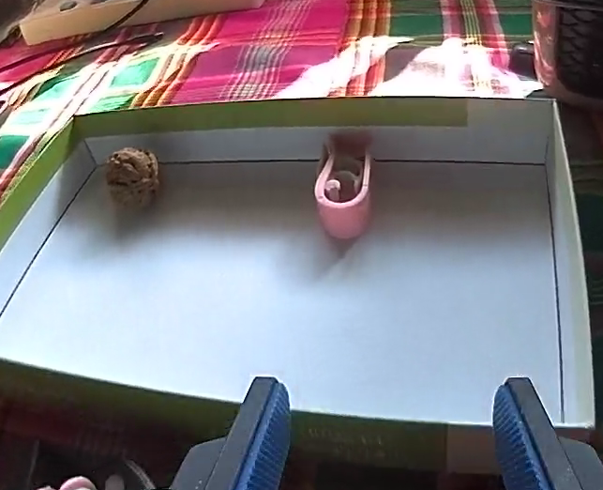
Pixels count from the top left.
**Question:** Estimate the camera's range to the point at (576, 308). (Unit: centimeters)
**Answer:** 16.2 centimeters

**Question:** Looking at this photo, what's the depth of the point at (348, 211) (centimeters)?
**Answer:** 22.3 centimeters

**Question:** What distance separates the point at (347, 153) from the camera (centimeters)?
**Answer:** 24.5 centimeters

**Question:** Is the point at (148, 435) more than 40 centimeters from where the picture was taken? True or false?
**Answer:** false

